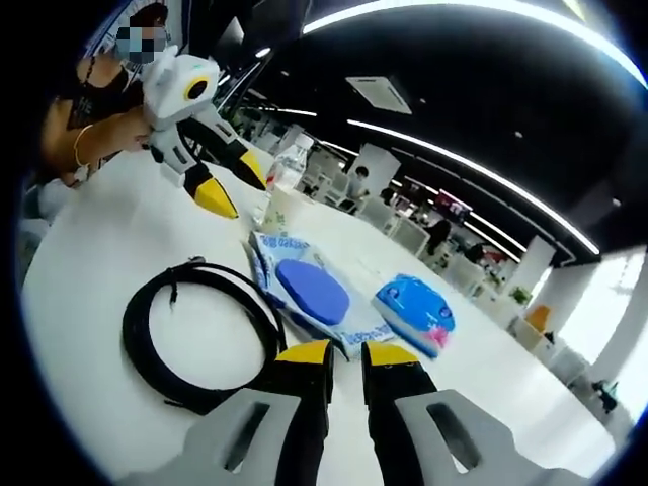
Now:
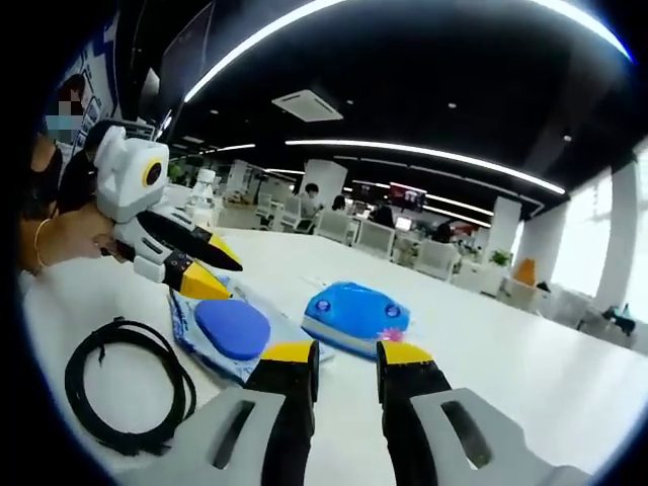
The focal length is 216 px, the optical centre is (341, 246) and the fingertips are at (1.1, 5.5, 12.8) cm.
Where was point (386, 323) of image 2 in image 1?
[438, 322]
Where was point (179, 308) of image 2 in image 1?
[264, 262]
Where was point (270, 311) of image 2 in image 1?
[347, 285]
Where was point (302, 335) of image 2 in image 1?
[374, 314]
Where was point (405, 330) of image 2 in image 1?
[451, 330]
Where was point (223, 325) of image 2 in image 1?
[306, 287]
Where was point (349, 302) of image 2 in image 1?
[414, 295]
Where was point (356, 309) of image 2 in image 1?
[419, 303]
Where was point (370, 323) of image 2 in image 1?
[426, 318]
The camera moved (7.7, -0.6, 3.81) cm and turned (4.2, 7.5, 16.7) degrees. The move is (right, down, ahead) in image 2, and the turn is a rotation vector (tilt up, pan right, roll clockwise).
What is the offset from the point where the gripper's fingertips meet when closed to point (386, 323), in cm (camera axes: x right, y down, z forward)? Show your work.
Same point in image 1: (438, 322)
Lens distortion: too large to triangulate
Estimated depth ≈ 25.6 cm
Right of the camera ≈ 5.6 cm
Down from the camera ≈ 9.7 cm
From the fingertips = (right, down, depth) − fingertips = (5.6, 9.7, 25.6) − (1.1, 5.5, 12.8) = (4.5, 4.2, 12.8) cm
Would the fingertips close on that exact spot? no
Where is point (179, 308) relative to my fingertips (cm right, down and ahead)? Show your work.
Same point in image 1: (264, 262)
Lens distortion: too large to triangulate
Estimated depth ≈ 19.0 cm
Right of the camera ≈ -18.9 cm
Down from the camera ≈ 7.2 cm
From the fingertips = (right, down, depth) − fingertips = (-18.9, 7.2, 19.0) − (1.1, 5.5, 12.8) = (-20.0, 1.7, 6.2) cm
Would the fingertips close on that exact spot? no
